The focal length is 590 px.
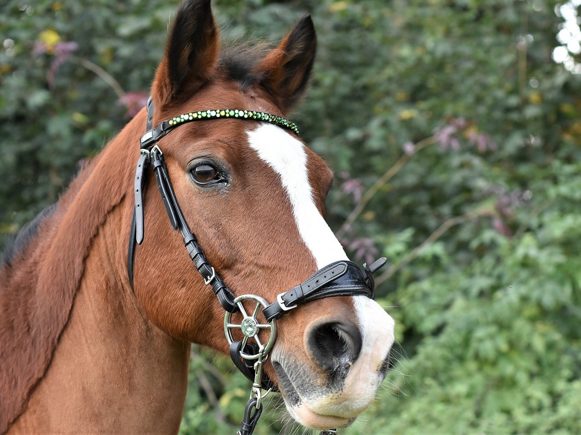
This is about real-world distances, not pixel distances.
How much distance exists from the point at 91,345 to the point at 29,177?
12.0ft

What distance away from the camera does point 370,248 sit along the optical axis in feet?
14.6

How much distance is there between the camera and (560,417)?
3876 millimetres

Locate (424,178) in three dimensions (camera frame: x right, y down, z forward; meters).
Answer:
(1.34, -0.39, 5.90)

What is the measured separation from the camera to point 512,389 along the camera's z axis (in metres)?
4.30

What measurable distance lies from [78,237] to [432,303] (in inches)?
132

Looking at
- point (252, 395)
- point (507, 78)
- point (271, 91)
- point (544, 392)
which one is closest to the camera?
point (252, 395)

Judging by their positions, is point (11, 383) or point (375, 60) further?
point (375, 60)

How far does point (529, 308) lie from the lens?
4.53m

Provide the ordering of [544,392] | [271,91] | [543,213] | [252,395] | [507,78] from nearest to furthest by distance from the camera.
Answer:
[252,395] < [271,91] < [544,392] < [543,213] < [507,78]

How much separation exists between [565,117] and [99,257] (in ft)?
18.0

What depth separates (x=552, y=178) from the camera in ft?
19.2

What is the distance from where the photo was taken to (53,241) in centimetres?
220

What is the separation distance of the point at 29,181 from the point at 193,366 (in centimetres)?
238

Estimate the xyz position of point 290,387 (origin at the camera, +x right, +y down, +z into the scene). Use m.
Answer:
(0.00, 0.48, 1.66)

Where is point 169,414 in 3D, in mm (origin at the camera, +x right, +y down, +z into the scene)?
(-416, 677, 2018)

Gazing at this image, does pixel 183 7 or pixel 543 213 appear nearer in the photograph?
pixel 183 7

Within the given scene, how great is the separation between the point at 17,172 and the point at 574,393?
185 inches

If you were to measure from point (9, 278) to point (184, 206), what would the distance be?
2.78 feet

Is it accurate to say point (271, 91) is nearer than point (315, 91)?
Yes

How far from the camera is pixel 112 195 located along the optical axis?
2045mm

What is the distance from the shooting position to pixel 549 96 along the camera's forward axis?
5.81 metres

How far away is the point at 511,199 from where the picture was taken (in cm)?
503
